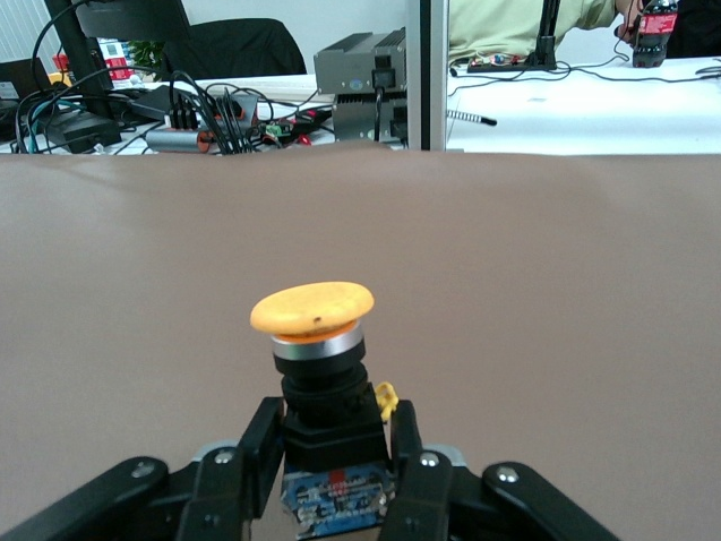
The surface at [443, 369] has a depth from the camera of 234 mm.
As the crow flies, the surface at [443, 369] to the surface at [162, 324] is 184 mm.
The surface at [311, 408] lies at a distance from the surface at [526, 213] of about 308 mm.
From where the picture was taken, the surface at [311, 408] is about 130 mm away.
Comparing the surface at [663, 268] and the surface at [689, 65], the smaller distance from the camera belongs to the surface at [663, 268].
